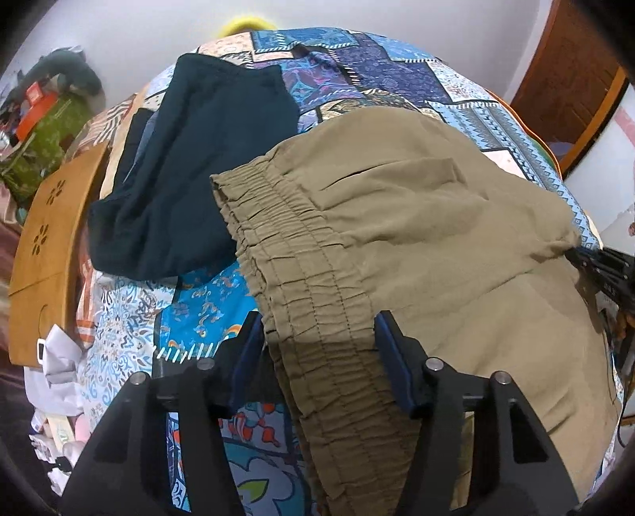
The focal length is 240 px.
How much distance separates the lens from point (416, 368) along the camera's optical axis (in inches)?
2.83

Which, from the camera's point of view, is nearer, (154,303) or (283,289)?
(283,289)

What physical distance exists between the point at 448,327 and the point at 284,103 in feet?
1.041

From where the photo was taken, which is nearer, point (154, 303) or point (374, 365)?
point (374, 365)

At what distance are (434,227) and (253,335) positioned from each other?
12.8 cm

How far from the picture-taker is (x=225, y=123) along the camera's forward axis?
25.8cm

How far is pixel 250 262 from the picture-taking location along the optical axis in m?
0.135

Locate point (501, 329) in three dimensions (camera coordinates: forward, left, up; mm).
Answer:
(97, -96, -38)

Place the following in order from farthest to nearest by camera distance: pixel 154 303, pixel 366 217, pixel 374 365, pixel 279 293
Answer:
1. pixel 154 303
2. pixel 366 217
3. pixel 279 293
4. pixel 374 365

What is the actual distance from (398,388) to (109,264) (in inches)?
10.81

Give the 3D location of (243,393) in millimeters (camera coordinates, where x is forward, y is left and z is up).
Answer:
(74, 26, -49)

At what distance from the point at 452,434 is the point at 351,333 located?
6.8cm

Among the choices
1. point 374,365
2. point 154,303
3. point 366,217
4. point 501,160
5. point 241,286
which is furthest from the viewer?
point 501,160

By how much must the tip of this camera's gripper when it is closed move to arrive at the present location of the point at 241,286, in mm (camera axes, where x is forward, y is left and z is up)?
(53, 59, 11)

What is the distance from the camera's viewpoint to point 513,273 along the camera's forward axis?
0.416 feet

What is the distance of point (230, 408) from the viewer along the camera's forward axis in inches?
2.37

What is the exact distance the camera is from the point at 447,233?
0.489ft

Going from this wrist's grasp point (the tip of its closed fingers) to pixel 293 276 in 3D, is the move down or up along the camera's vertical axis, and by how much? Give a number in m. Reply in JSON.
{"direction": "up", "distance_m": 0.024}

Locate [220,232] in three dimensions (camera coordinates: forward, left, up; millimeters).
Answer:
(211, 90, 22)

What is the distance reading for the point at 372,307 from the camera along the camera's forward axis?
11.5 centimetres

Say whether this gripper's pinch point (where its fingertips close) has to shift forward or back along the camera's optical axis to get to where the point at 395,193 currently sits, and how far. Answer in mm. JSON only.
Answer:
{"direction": "forward", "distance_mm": 32}

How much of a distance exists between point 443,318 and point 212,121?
316mm

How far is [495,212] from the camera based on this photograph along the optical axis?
0.545 ft

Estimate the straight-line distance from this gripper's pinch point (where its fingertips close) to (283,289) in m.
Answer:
0.027

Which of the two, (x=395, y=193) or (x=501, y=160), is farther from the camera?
(x=501, y=160)

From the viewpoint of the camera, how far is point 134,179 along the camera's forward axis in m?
0.203

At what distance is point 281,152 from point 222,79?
20.8 centimetres
